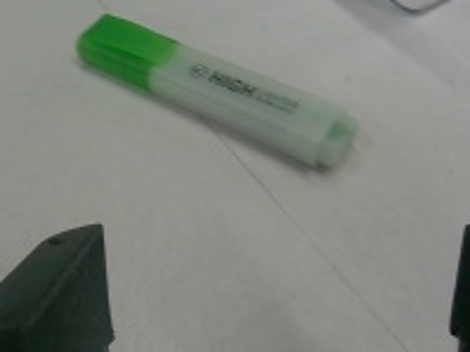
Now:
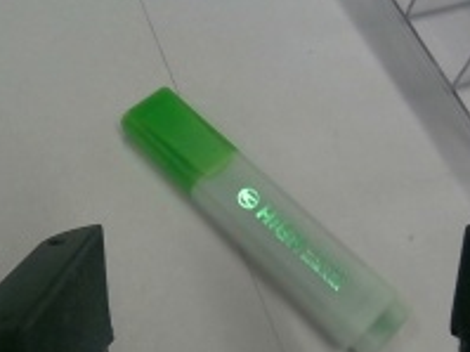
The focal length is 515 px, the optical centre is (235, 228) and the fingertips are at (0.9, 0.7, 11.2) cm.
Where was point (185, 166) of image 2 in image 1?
[137, 62]
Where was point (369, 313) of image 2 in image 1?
[322, 125]
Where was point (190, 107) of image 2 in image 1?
[130, 21]
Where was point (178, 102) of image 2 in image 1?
[120, 20]
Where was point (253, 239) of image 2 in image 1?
[212, 100]
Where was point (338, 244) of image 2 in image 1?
[284, 85]
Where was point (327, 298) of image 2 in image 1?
[284, 123]
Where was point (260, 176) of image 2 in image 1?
[204, 54]
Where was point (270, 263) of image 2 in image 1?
[230, 114]
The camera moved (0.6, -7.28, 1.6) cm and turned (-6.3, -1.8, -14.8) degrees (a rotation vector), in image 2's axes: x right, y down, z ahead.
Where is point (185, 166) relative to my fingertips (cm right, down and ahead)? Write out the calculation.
In image 1: (137, 62)
Lens distortion: small
Corrected for the turn = (137, 62) rotated by (6.3, 1.8, 14.8) degrees = (204, -20)
Parallax in y = -20 - 166 = -186 px
Pixels from centre = -20 - 228 = -248 px
Depth = (focal length × move down - pixels from centre × move ahead) / parallax = (515 × (-7.28) - (-248) × 1.6) / (-186) = (-3749.2 - (-396.8)) / (-186) = -3352.4 / (-186) = 18.0 cm
Right of the camera = (x - centre x) × depth / focal length = (185 - 235) × 18.0 / 515 = -1.7 cm
Down from the camera = (y - centre y) × depth / focal length = (166 - 228) × 18.0 / 515 = -2.2 cm
From the fingertips = (right, down, depth) - fingertips = (-1.7, -2.2, 18.0) - (0.9, 0.7, 11.2) = (-2.6, -2.9, 6.8) cm
Would closing now pinch that exact spot? no
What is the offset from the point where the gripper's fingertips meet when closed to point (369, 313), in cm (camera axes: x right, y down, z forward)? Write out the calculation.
In image 1: (322, 125)
Lens distortion: small
Corrected for the turn = (322, 125) rotated by (6.3, 1.8, 14.8) degrees = (373, 93)
Parallax in y = 93 - 313 = -220 px
Pixels from centre = 93 - 228 = -135 px
Depth = (focal length × move down - pixels from centre × move ahead) / parallax = (515 × (-7.28) - (-135) × 1.6) / (-220) = (-3749.2 - (-216)) / (-220) = -3533.2 / (-220) = 16.1 cm
Right of the camera = (x - centre x) × depth / focal length = (369 - 235) × 16.1 / 515 = 4.2 cm
Down from the camera = (y - centre y) × depth / focal length = (313 - 228) × 16.1 / 515 = 2.7 cm
From the fingertips = (right, down, depth) - fingertips = (4.2, 2.7, 16.1) - (0.9, 0.7, 11.2) = (3.3, 2.0, 4.9) cm
Would closing now pinch that exact spot? no
